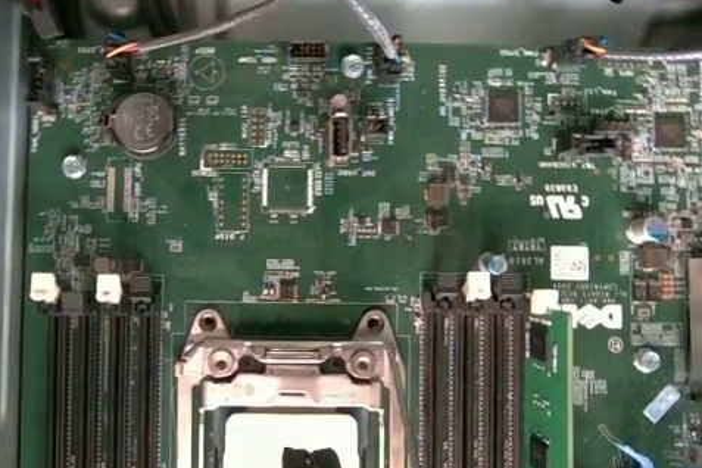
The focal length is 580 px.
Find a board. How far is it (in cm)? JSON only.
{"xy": [312, 197], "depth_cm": 19.7}
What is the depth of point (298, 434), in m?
0.185
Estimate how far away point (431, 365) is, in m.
0.192
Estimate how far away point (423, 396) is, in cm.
19.2
